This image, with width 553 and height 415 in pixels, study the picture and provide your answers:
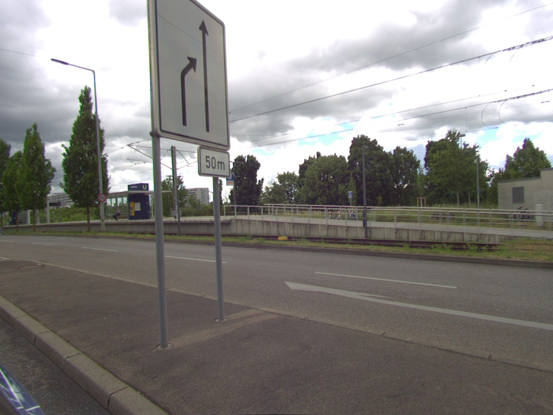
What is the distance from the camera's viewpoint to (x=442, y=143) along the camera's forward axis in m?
42.4

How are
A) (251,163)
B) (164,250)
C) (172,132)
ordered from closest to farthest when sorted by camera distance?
1. (172,132)
2. (164,250)
3. (251,163)

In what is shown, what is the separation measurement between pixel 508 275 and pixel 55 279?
9539 mm

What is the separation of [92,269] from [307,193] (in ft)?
122

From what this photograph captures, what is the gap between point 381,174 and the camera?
43.4 metres

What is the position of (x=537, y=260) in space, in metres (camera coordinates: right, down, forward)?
(6.26, 1.23, 8.22)

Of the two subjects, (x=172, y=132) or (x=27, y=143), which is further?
(x=27, y=143)

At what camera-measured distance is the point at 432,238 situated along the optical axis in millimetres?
16042

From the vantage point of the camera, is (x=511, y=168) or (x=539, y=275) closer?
(x=539, y=275)

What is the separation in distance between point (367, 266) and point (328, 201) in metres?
37.6

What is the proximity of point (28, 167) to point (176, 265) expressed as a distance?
99.4ft

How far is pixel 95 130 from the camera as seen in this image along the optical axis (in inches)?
1022

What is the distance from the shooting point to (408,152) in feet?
156

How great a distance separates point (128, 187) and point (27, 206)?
28.6 ft

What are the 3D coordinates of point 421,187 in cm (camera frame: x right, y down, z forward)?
(1481, -199, 3516)

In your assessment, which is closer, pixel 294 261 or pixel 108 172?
pixel 294 261

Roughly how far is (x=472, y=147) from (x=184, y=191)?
129 ft

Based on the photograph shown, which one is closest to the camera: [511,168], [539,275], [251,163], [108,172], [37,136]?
[539,275]

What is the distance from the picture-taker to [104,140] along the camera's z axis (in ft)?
88.2

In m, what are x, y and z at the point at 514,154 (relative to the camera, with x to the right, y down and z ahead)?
(29.07, -6.35, 41.97)

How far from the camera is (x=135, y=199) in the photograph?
34.9m

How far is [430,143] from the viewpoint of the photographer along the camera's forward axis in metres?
43.8

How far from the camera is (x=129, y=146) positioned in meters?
28.0
